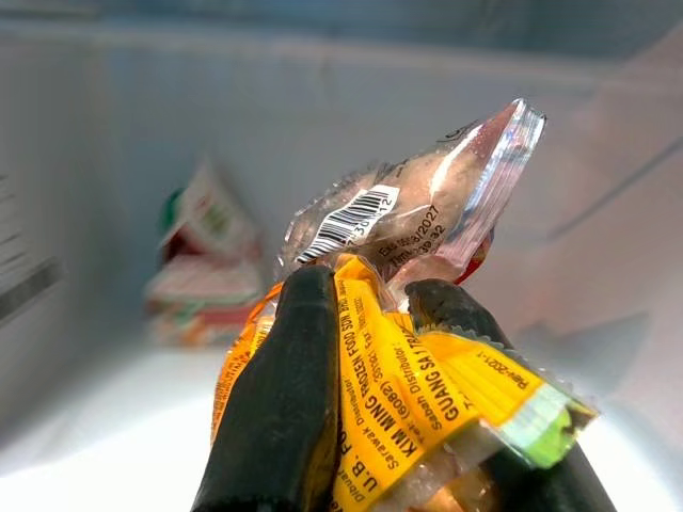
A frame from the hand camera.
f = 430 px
camera depth of the surface at (474, 389) (meters)	0.06
more distant of the surface at (419, 342) / the surface at (647, 468)	surface at (647, 468)
the surface at (367, 257) camera depth (meters)	0.12
measured depth of the surface at (620, 214) (meters)	0.25
the surface at (222, 205) depth (from camera) (meters)	0.25
distance from camera to the surface at (155, 410) (meters)	0.21
the surface at (620, 214) → the surface at (155, 410) length (meters)	0.27
the surface at (647, 468) to the surface at (419, 342) dist (meters)	0.20
